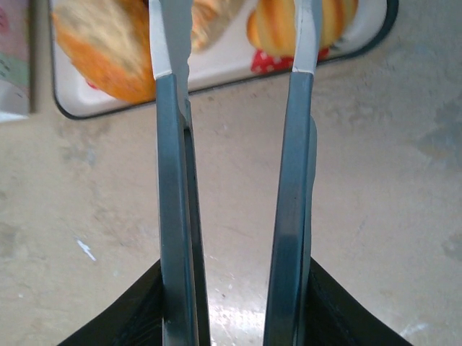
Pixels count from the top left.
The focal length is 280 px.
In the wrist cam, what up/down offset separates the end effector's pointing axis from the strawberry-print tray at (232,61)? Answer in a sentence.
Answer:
Aligning the fingers with the strawberry-print tray, as seen in the wrist camera, takes a vertical move of 40 mm up.
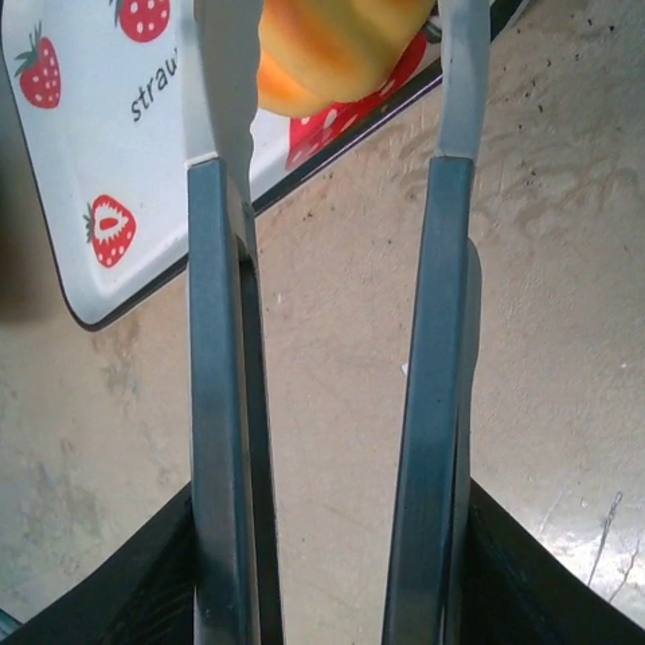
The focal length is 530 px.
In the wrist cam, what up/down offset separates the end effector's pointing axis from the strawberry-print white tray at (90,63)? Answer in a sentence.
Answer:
Aligning the fingers with the strawberry-print white tray, as seen in the wrist camera, takes a vertical move of 63 mm up.
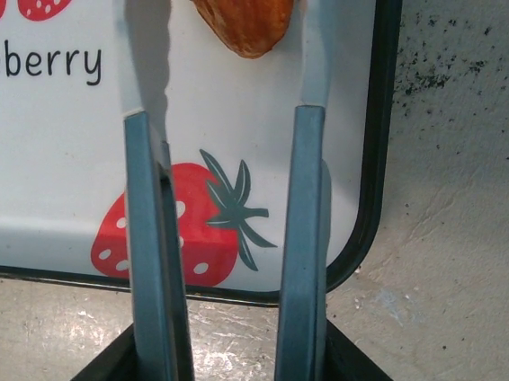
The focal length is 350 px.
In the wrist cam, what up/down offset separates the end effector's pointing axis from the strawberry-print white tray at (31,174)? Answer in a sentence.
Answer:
Aligning the fingers with the strawberry-print white tray, as seen in the wrist camera, takes a vertical move of 8 mm up.
